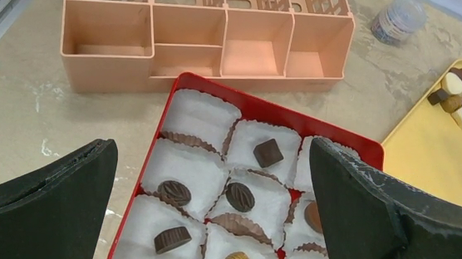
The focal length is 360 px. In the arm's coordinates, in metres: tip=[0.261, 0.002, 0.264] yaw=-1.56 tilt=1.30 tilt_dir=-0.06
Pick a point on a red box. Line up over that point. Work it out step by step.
Red box: pixel (260, 111)
Going straight down, the gripper lands at: (159, 214)
Gap right in the image ≈ 0.101 m
Gap up in the image ≈ 0.111 m
Image right, in the arm's axes = (cos(yaw), sin(yaw)) = (cos(-1.56), sin(-1.56)) = (0.011, -1.000)
Image up, in the arm's axes = (-sin(yaw), cos(yaw)) = (1.000, 0.011)
Move = gap right × image right + gap up × image up = 0.101 × (0.011, -1.000) + 0.111 × (1.000, 0.011) = (0.112, -0.100) m
Target = tip + move = (0.261, 0.002) + (0.112, -0.100) = (0.373, -0.098) m
Length of the move = √(0.112² + (-0.100)²) = 0.150 m
Lined up before the move (within 0.02 m)? 0.150 ≥ 0.02, so no
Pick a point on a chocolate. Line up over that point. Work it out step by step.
Chocolate: pixel (174, 237)
Going straight down, the gripper lands at: (159, 214)
Gap right in the image ≈ 0.016 m
Gap up in the image ≈ -0.021 m
Image right, in the arm's axes = (cos(yaw), sin(yaw)) = (cos(-1.56), sin(-1.56)) = (0.011, -1.000)
Image up, in the arm's axes = (-sin(yaw), cos(yaw)) = (1.000, 0.011)
Move = gap right × image right + gap up × image up = 0.016 × (0.011, -1.000) + (-0.021) × (1.000, 0.011) = (-0.021, -0.016) m
Target = tip + move = (0.261, 0.002) + (-0.021, -0.016) = (0.240, -0.014) m
Length of the move = √((-0.021)² + (-0.016)²) = 0.026 m
Lined up before the move (within 0.02 m)? 0.026 ≥ 0.02, so no
